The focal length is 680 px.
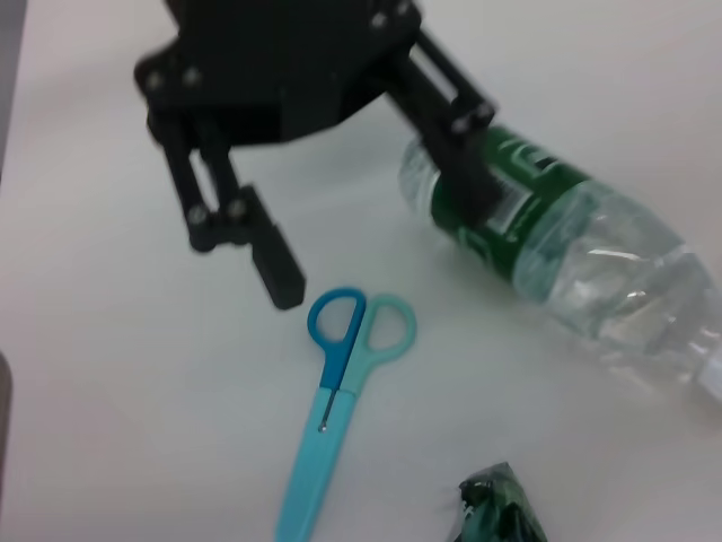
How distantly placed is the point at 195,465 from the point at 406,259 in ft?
0.464

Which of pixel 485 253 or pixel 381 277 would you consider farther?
pixel 381 277

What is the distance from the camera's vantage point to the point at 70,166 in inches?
17.70

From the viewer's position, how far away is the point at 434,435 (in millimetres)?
294

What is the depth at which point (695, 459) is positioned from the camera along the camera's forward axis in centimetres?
26.8

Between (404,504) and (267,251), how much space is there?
13.6cm

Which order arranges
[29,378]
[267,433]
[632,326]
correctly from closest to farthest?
[632,326] < [267,433] < [29,378]

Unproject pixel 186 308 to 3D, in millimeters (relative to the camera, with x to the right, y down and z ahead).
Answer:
(-96, 19, 361)

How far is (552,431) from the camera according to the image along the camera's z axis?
285 millimetres

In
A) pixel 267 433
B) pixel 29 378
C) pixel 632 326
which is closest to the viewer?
pixel 632 326

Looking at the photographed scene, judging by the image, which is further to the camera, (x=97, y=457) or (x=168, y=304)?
(x=168, y=304)

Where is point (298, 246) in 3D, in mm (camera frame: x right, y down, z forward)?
(-38, -14, 371)

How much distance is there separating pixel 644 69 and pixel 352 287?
0.213 meters

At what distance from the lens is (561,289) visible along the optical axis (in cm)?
28.1

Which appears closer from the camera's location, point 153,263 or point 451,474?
point 451,474

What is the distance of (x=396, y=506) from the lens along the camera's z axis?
0.920 feet

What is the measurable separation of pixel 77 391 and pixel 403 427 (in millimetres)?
168

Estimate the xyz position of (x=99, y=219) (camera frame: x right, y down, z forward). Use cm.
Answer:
(-16.2, -3.2, 41.5)

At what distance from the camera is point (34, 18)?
57.5 cm

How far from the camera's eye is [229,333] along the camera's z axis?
347mm

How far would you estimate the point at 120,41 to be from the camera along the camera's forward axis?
0.526 meters

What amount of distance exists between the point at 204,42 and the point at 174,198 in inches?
9.04

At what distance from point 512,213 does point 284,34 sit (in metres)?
0.132
